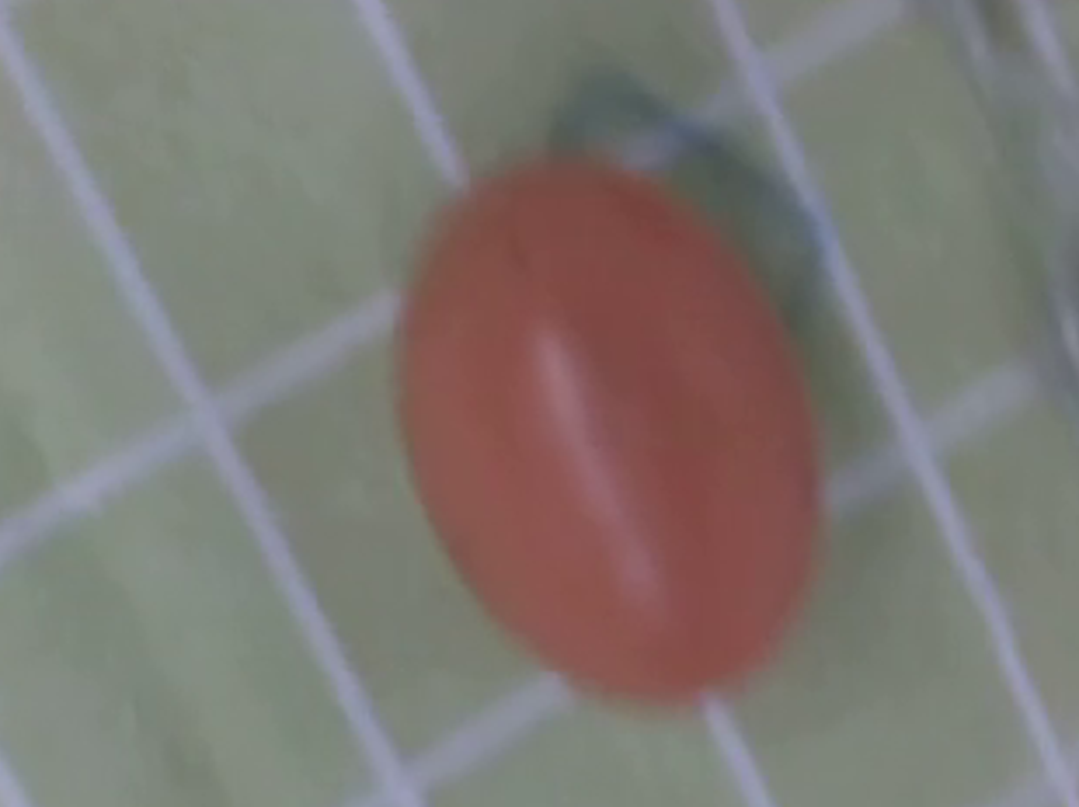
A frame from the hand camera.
More than 2.3 cm wide: is that true of the egg located at column 617, row 429?

yes

Tell me the distance from the viewpoint to the egg located at column 617, row 429. Answer in cm.

About 21.6 cm from the camera.

Give an estimate of the overall length of the egg located at column 617, row 429. Answer in cm.

Somewhere around 5.9 cm.

